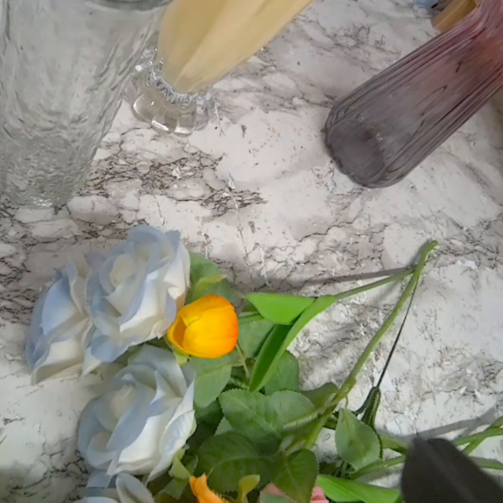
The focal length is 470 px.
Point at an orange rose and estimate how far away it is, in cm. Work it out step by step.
Pixel: (205, 331)
Edge pixels: (178, 312), (236, 341)
Apparent span = √((236 − 178)² + (341 − 312)²) = 65 px
Real span ≈ 3.6 cm
Depth = focal length × real span / apparent span = 470 × 3.6 / 65 = 26.0 cm
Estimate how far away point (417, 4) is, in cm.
73.2
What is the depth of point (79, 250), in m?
0.345
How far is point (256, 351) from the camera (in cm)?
30.4
